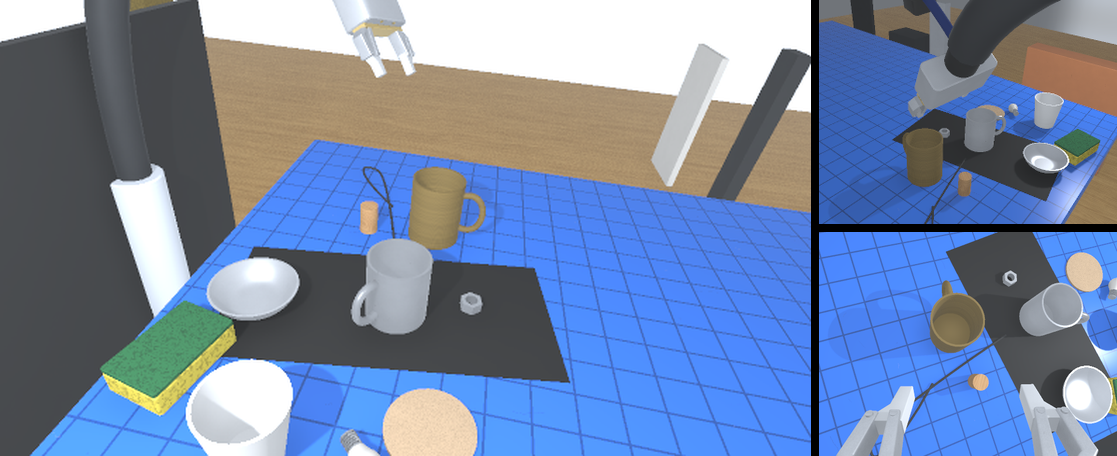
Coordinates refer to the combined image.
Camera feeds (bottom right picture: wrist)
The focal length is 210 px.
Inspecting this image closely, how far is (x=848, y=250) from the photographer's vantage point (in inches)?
15.06

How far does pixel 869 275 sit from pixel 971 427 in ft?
1.120

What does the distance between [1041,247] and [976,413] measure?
38.8 cm

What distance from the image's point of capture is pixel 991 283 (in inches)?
16.85

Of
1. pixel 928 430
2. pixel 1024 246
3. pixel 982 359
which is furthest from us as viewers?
pixel 1024 246

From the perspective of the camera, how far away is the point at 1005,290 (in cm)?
43.2

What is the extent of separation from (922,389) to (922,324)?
123mm

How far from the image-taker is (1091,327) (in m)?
0.462

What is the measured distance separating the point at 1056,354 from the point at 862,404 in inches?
15.23

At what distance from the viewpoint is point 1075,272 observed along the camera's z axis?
0.468m

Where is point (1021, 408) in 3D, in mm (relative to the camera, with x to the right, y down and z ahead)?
(105, 127, 405)

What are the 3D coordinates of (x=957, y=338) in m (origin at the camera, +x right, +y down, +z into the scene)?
(-0.021, -0.011, 0.395)

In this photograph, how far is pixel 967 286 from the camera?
0.417 meters

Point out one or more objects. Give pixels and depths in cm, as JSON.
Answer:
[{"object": "bulb", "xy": [1113, 289], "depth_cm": 46.3}, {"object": "cylinder", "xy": [977, 381], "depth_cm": 35.0}, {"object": "bowl", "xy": [1087, 394], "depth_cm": 43.2}, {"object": "coaster", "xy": [1084, 272], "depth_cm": 47.3}, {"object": "nut", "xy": [1011, 275], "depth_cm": 43.2}, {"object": "mug", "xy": [955, 321], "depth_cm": 39.9}]

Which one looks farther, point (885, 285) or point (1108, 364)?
point (1108, 364)

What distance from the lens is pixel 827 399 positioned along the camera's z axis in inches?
13.53

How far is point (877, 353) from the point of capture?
36.8cm

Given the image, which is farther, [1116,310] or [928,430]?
[1116,310]
